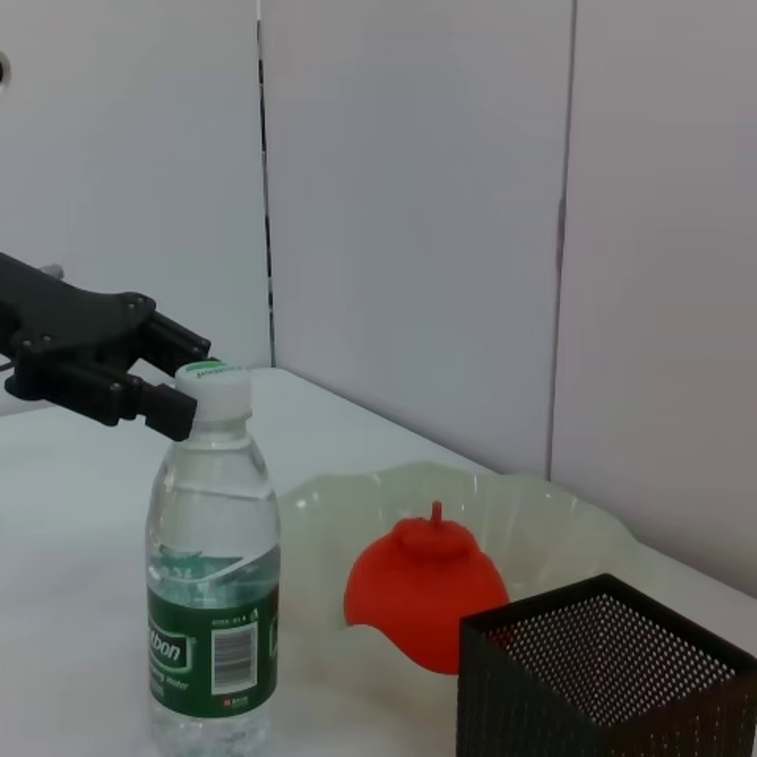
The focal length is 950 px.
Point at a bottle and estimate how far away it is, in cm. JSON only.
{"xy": [212, 521], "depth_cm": 39.9}
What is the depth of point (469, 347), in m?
0.756
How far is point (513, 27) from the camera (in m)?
0.653
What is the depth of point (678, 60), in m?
0.547
